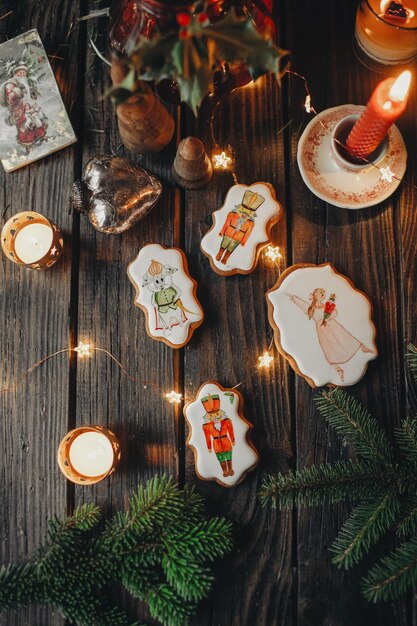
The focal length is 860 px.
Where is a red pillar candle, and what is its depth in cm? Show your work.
Location: (378, 116)
Endpoints: (352, 156), (408, 71)
Apparent size = √((408 − 352)² + (156 − 71)²) = 102 px
Actual size ≈ 7.2 cm
Depth = focal length × actual size / apparent size = 860 × 7.2 / 102 = 60.7 cm
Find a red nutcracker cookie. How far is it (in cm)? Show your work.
Location: (220, 435)
Endpoints: (208, 382), (231, 486)
Apparent size = √((231 − 208)² + (486 − 382)²) = 107 px
Actual size ≈ 8.2 cm
Depth = focal length × actual size / apparent size = 860 × 8.2 / 107 = 65.9 cm
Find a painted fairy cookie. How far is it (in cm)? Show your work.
Location: (322, 325)
Endpoints: (291, 267), (354, 383)
Apparent size = √((354 − 291)² + (383 − 267)²) = 132 px
Actual size ≈ 10.4 cm
Depth = focal length × actual size / apparent size = 860 × 10.4 / 132 = 67.8 cm
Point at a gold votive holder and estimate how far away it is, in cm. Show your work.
Location: (88, 454)
Endpoints: (60, 469), (117, 439)
Apparent size = √((117 − 60)² + (469 − 439)²) = 64 px
Actual size ≈ 5.0 cm
Depth = focal length × actual size / apparent size = 860 × 5.0 / 64 = 67.2 cm
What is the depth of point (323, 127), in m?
0.69
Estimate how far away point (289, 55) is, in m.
0.70
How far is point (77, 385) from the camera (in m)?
0.69
